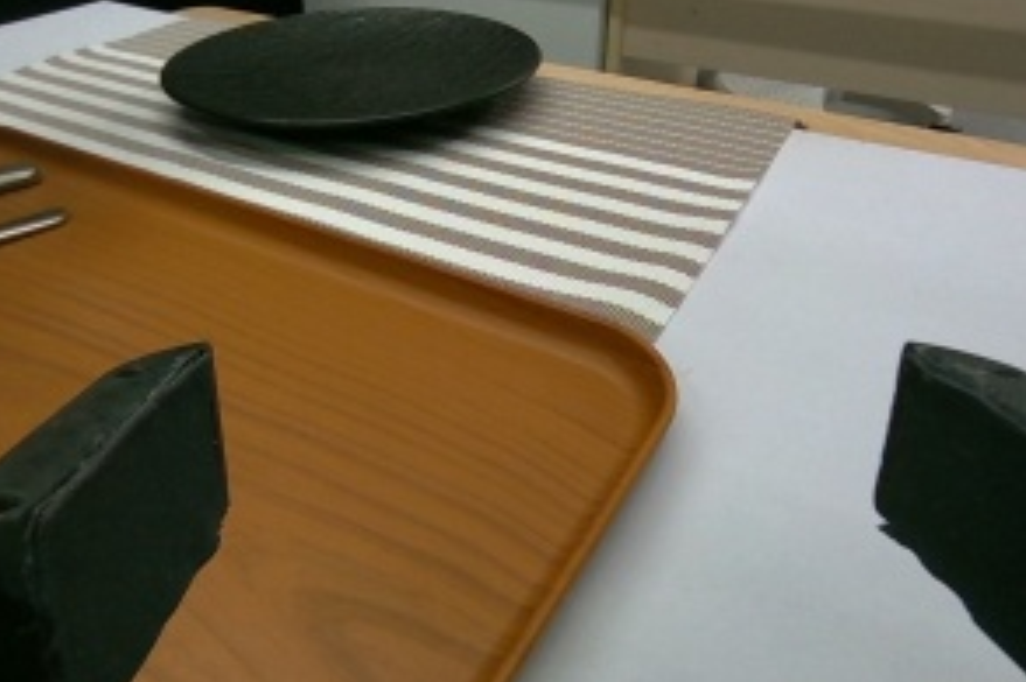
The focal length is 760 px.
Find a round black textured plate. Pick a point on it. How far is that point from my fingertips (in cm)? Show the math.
Where the fingertips would meet: pixel (541, 372), depth ≈ 11.2 cm
Round black textured plate: pixel (348, 64), depth ≈ 45.2 cm
Ahead = object depth − fingertip depth = 45.2 − 11.2 = 34.0 cm
Right of the fingertips ≈ -8.8 cm
Down from the fingertips ≈ -16.3 cm
Total distance = √(ahead² + right² + down²) = √(34.0² + (-8.8)² + (-16.3)²) = 38.7 cm
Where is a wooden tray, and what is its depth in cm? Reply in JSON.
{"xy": [320, 435], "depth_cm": 20.9}
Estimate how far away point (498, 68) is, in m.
0.423
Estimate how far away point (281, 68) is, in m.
0.444
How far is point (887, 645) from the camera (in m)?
0.159
